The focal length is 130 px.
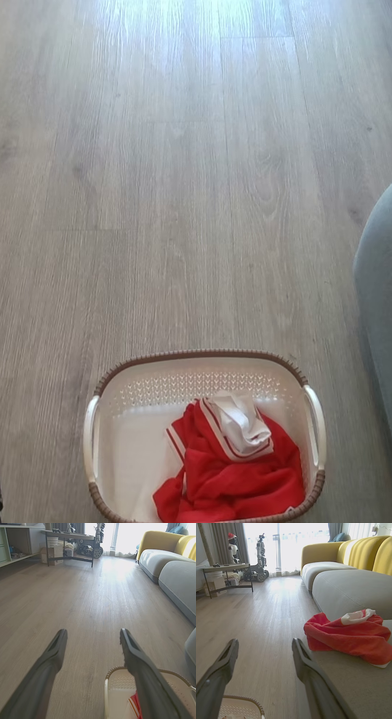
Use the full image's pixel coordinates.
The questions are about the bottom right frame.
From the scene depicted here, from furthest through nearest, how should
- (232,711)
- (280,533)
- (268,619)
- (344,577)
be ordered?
(280,533), (268,619), (344,577), (232,711)

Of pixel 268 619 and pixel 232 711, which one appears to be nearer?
pixel 232 711

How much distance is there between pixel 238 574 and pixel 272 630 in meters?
2.873

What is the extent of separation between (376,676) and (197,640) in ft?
3.885

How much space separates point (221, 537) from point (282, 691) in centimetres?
390.4

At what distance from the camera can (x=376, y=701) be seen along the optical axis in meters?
0.252

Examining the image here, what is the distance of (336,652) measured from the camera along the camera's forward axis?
36.2 cm

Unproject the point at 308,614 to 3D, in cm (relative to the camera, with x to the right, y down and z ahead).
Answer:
(13.5, -6.8, 145.4)

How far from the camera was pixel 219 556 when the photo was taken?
3.281 metres

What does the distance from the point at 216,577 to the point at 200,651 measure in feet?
5.772

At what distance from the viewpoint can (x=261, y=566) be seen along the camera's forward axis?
3.275 meters

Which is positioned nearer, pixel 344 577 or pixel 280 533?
pixel 344 577

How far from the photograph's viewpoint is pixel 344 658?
0.341 meters

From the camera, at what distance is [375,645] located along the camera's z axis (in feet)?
0.993

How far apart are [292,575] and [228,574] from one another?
5.734 ft

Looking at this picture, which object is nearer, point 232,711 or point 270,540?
point 232,711

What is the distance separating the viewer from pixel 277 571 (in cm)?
391.6

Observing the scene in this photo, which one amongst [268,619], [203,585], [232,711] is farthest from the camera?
[203,585]

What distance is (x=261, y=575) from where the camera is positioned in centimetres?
328.1

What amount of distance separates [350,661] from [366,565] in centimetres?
173.8

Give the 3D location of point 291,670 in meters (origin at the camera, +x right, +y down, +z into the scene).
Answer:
(-0.018, 0.273, 0.768)

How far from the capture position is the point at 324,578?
4.382 feet

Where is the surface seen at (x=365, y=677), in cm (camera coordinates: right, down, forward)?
(13.2, 10.8, 29.1)
